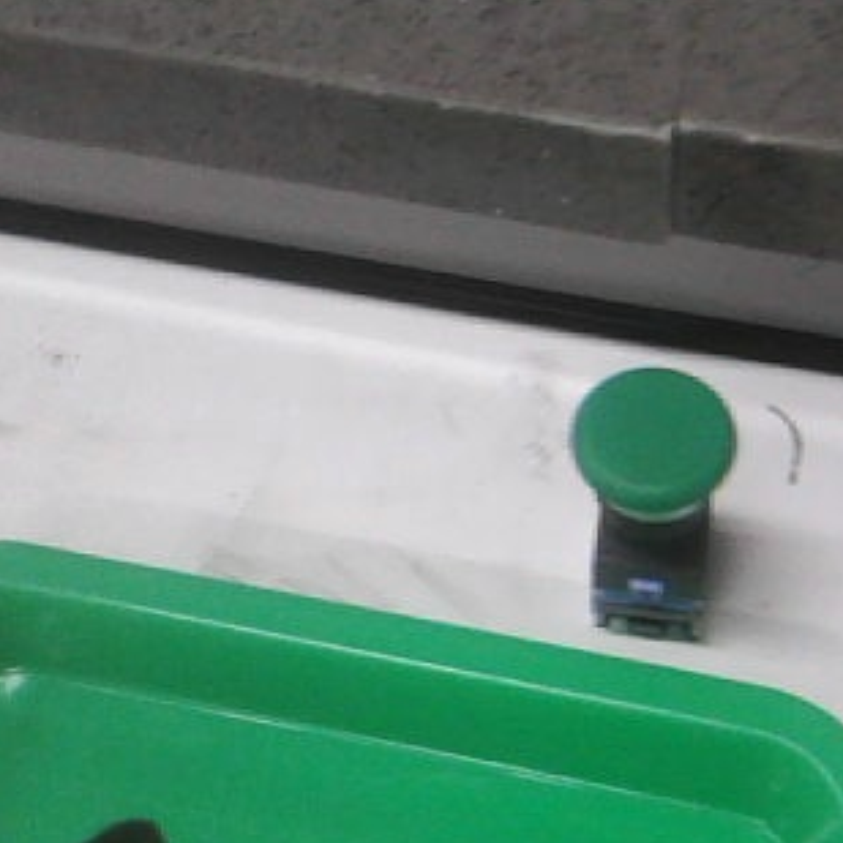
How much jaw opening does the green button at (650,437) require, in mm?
37
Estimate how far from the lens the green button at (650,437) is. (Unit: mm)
302
